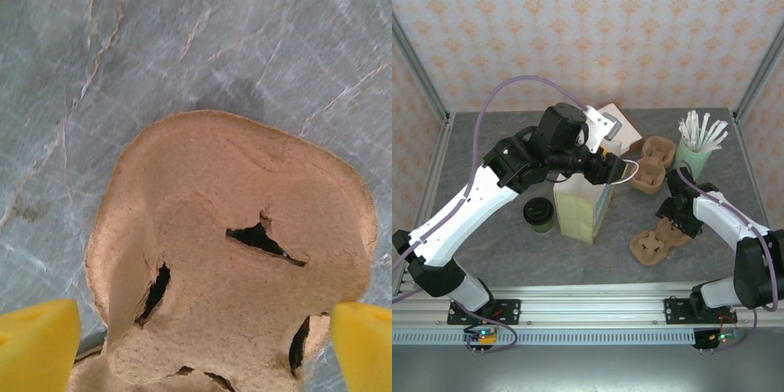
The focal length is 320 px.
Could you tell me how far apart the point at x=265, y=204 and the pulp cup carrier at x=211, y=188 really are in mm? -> Just about 16 mm.
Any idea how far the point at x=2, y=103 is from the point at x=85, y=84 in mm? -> About 34 mm.
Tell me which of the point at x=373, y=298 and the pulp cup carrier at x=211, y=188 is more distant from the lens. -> The point at x=373, y=298 sits farther back.
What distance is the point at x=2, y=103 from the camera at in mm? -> 125 mm, roughly.
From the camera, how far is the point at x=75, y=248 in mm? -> Depth: 138 mm.
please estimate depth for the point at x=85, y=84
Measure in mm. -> It's 121 mm away.
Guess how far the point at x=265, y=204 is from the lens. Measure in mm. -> 87 mm or so.
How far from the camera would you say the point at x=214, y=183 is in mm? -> It's 86 mm away.
